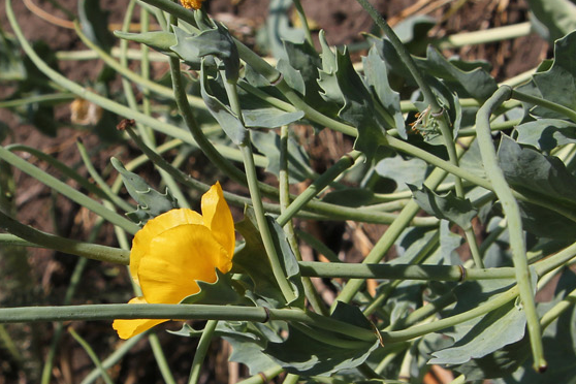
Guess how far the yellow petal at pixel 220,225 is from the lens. roughly 43.7cm
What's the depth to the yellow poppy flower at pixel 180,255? roughly 43.0cm
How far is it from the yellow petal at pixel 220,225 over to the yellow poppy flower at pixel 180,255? roughly 2.1cm
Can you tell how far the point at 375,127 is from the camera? roughly 48.5cm
